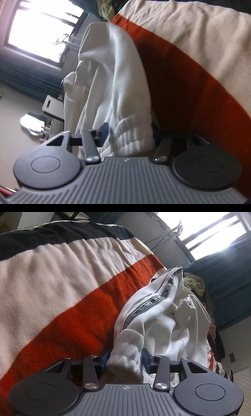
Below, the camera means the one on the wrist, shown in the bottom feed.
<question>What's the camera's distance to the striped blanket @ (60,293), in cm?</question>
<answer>15.0 cm.</answer>
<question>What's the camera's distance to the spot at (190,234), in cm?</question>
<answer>134.2 cm.</answer>
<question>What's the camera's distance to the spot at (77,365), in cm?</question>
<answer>9.0 cm.</answer>
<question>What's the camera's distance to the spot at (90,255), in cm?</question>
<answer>23.3 cm.</answer>
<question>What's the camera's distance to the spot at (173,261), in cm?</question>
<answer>152.5 cm.</answer>
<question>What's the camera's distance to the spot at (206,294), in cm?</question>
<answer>142.0 cm.</answer>
